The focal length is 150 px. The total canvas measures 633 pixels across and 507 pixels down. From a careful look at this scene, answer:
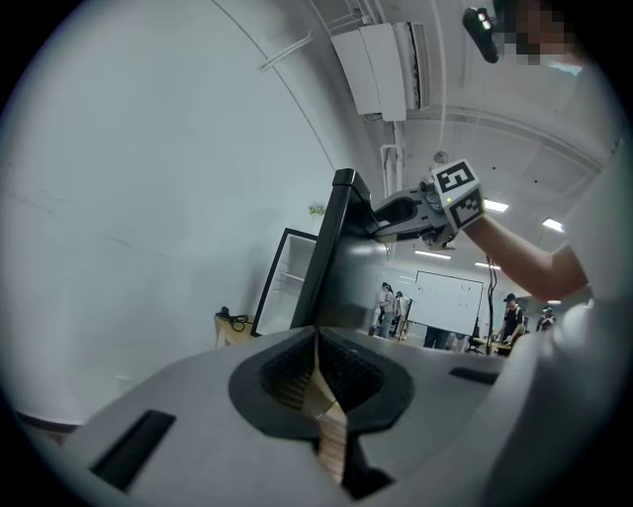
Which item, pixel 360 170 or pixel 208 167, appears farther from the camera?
pixel 360 170

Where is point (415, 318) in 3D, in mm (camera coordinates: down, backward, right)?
(1127, -2208, 1763)

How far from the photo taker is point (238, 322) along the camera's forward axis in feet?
1.97

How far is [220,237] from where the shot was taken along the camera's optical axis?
0.59 metres

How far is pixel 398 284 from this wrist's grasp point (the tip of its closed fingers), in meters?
5.56

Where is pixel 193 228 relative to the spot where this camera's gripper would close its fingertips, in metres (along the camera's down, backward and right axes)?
(-0.156, -0.378, -0.488)

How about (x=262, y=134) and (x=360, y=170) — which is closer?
(x=262, y=134)

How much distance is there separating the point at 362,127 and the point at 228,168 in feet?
6.71

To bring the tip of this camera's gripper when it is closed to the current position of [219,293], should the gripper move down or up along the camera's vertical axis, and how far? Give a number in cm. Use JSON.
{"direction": "down", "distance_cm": 13.4}

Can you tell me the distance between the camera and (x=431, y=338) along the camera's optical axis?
2273mm

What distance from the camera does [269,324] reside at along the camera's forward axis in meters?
0.59

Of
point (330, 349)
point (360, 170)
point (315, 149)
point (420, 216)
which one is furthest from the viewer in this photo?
point (360, 170)

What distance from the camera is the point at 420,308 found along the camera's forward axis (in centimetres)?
220.9

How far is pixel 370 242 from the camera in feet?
0.80

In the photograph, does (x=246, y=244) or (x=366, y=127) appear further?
(x=366, y=127)

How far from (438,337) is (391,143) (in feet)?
11.06

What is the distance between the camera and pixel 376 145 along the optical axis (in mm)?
1978

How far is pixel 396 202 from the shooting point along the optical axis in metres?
0.26

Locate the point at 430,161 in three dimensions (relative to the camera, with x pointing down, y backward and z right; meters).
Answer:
(-1.706, -2.083, 2.129)

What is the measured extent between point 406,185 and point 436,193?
12.089 ft

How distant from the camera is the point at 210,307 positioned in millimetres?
589

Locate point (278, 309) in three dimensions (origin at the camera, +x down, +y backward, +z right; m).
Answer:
(0.246, -0.628, -0.164)

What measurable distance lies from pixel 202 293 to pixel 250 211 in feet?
1.49

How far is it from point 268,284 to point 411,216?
0.51 metres

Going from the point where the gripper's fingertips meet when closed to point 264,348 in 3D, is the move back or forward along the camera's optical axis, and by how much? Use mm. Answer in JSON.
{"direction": "back", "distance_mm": 35}

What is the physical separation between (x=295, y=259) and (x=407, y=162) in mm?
3120

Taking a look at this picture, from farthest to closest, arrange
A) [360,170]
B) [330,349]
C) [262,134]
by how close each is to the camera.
1. [360,170]
2. [262,134]
3. [330,349]
